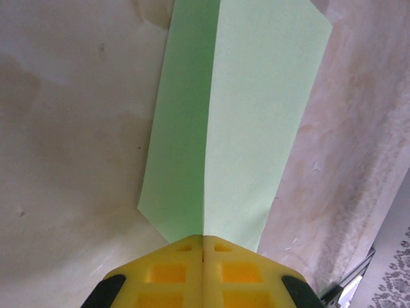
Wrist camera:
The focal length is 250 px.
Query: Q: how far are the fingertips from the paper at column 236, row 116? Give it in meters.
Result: Roughly 0.056m
